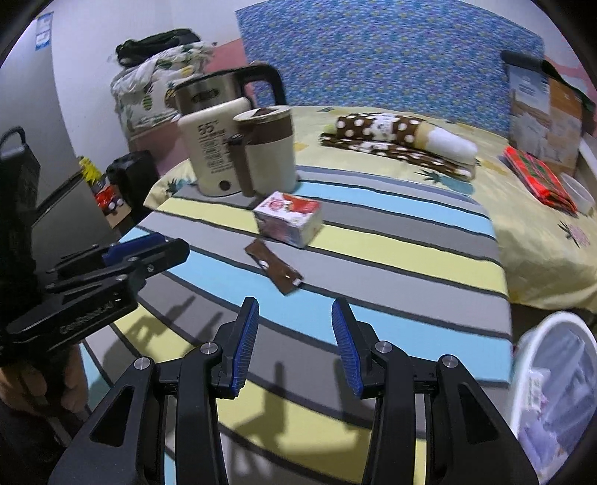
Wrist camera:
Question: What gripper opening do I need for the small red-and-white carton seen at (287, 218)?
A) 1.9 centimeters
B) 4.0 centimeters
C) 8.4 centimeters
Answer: C)

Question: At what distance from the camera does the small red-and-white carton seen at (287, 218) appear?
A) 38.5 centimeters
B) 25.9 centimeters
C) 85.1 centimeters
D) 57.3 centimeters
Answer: B)

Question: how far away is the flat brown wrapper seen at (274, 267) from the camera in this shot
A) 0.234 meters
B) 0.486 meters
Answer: A)

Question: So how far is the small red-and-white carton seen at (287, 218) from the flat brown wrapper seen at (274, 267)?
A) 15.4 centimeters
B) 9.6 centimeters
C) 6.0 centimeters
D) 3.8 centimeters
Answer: C)

